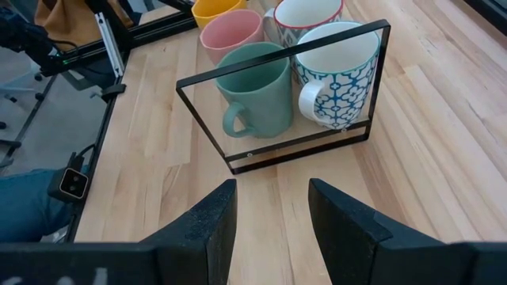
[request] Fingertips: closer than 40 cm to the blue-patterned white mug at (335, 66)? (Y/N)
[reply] Y
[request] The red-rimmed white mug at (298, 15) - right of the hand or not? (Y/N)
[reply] Y
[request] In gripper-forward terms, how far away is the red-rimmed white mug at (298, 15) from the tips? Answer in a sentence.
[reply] Along where the gripper points, the separation between its tips and the red-rimmed white mug at (298, 15) is 30.1 cm.
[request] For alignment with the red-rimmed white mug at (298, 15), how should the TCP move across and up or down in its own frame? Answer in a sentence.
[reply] The in-plane displacement from the gripper axis to the red-rimmed white mug at (298, 15) amounts to 5.5 cm to the right and 9.9 cm up.
